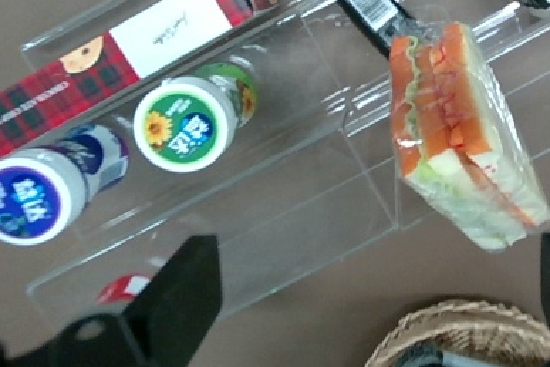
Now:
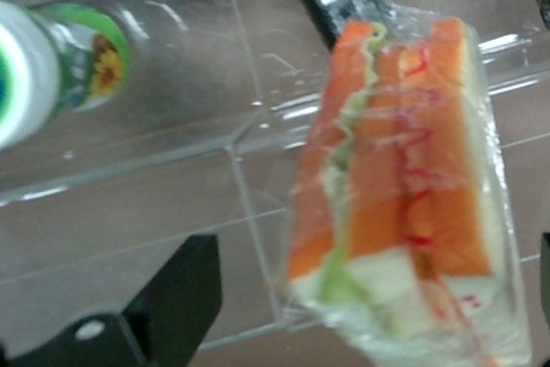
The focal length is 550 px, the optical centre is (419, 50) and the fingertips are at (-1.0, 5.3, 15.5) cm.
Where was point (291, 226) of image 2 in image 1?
[397, 154]
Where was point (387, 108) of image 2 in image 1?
[429, 87]
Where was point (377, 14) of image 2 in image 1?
[409, 29]
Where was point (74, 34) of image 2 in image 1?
[229, 83]
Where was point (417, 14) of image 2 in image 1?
[433, 25]
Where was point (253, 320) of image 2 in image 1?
[380, 230]
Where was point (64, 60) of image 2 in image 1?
[233, 101]
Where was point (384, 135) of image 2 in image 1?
[431, 101]
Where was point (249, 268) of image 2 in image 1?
[371, 201]
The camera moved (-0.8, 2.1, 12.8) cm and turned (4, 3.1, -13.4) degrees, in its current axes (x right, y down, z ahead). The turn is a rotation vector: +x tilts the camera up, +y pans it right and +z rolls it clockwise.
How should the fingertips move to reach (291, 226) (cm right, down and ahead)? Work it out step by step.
Same point in image 1: (397, 154)
Lens distortion: small
Without the rotation = (397, 154) rotated by (-4, -3.1, 13.4) degrees = (338, 183)
Shift in x = 338 - 291 = 47 px
Pixels from centre = 338 - 419 = -81 px
Depth = (focal length · move right - pixels from centre · move ahead) / shift = (550 · (-0.8) - (-81) · 12.8) / 47 = (-440 - (-1036.8)) / 47 = 596.8 / 47 = 12.7 cm
Right of the camera = (x - centre x) · depth / focal length = (291 - 419) · 12.7 / 550 = -3.0 cm
Down from the camera = (y - centre y) · depth / focal length = (226 - 50) · 12.7 / 550 = 4.1 cm
Offset = (right, down, depth) - fingertips = (-3.0, 4.1, 12.7) - (-1.0, 5.3, 15.5) = (-2.0, -1.2, -2.8) cm
Between the fingers? maybe
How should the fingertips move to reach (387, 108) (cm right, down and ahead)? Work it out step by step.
Same point in image 1: (429, 87)
Lens distortion: small
Without the rotation = (429, 87) rotated by (-4, -3.1, 13.4) degrees = (386, 123)
Shift in y = 123 - 108 = 15 px
Pixels from centre = 123 - 50 = 73 px
Depth = (focal length · move down - pixels from centre · move ahead) / shift = (550 · 2.1 - 73 · 12.8) / 15 = (1155 - 934.4) / 15 = 220.6 / 15 = 14.7 cm
Right of the camera = (x - centre x) · depth / focal length = (387 - 419) · 14.7 / 550 = -0.9 cm
Down from the camera = (y - centre y) · depth / focal length = (108 - 50) · 14.7 / 550 = 1.6 cm
Offset = (right, down, depth) - fingertips = (-0.9, 1.6, 14.7) - (-1.0, 5.3, 15.5) = (0.1, -3.7, -0.8) cm
Between the fingers? no
